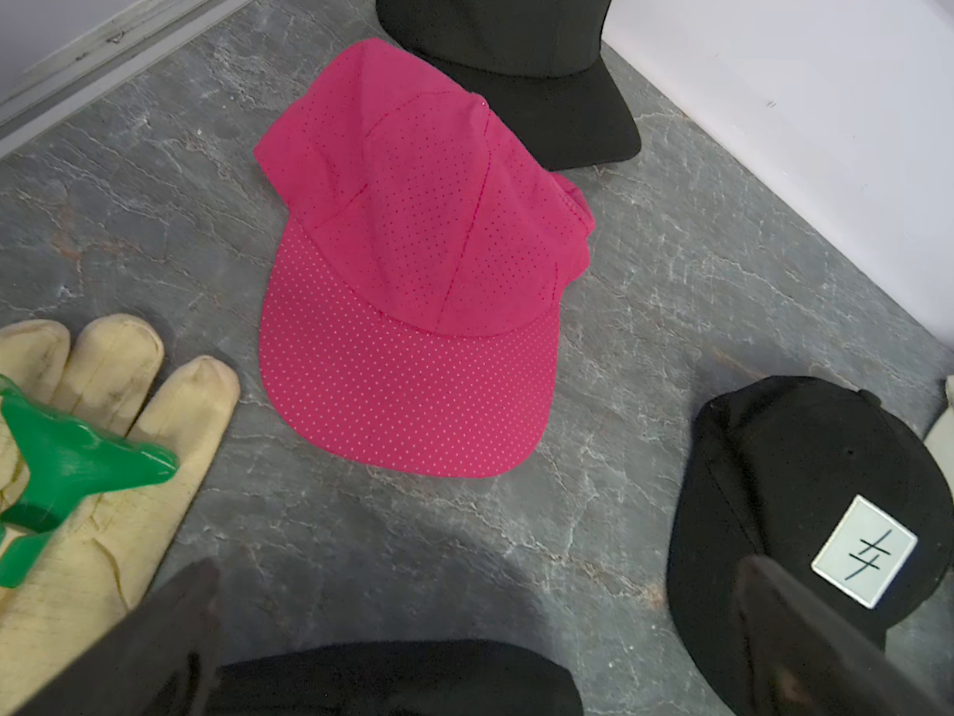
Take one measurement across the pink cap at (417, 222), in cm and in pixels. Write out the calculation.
True size: about 20.0 cm
Endpoints: (356, 460), (454, 82)
Size in the image = sqrt((454 - 356)^2 + (460 - 82)^2) = 390 px
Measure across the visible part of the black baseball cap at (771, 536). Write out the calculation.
True size: about 19.3 cm
Endpoints: (666, 592), (929, 454)
Size in the image = sqrt((929 - 666)^2 + (592 - 454)^2) = 297 px
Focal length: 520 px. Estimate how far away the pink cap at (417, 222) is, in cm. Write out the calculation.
Distance from the camera = focal length * true size / size in the image = 520 * 20.0 / 390 = 26.7 cm
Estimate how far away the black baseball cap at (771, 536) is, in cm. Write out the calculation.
Distance from the camera = focal length * true size / size in the image = 520 * 19.3 / 297 = 33.8 cm
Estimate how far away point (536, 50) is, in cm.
38.4
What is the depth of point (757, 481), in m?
0.315
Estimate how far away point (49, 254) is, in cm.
25.6
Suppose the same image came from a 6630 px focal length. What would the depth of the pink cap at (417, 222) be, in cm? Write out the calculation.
Distance from the camera = focal length * true size / size in the image = 6630 * 20.0 / 390 = 340.0 cm
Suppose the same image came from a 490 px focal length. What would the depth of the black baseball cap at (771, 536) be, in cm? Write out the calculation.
Distance from the camera = focal length * true size / size in the image = 490 * 19.3 / 297 = 31.8 cm
